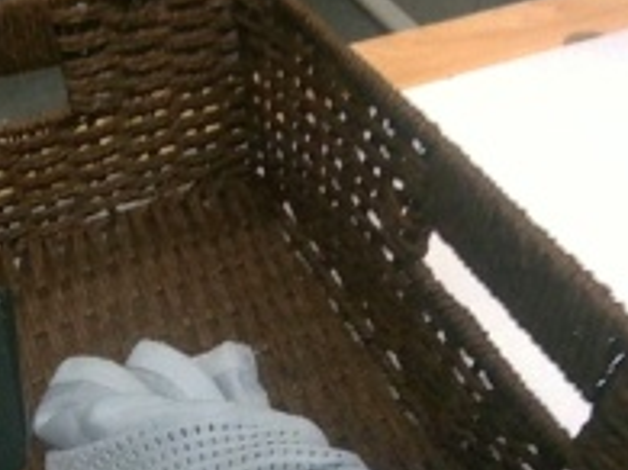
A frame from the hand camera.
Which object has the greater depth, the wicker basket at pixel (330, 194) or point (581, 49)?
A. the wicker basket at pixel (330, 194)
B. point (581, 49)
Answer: B. point (581, 49)
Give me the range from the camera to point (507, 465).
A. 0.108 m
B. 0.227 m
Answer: B. 0.227 m
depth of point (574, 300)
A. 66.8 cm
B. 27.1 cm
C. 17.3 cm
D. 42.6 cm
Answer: C. 17.3 cm
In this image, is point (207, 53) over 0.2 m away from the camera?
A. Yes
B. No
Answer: A. Yes
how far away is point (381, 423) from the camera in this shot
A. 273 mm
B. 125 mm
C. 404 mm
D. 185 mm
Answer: A. 273 mm
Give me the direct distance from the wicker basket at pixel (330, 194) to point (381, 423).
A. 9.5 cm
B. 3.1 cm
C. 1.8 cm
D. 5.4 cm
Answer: A. 9.5 cm
